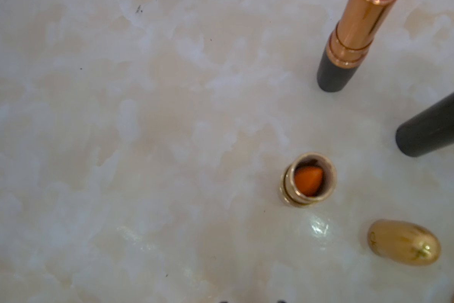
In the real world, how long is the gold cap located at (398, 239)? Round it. From one end to the other, the gold cap located at (398, 239) is roughly 0.04 m.
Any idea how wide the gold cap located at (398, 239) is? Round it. To grasp the gold cap located at (398, 239), the gripper must open about 0.02 m.
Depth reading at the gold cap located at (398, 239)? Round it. The range from the camera to the gold cap located at (398, 239) is 0.12 m.
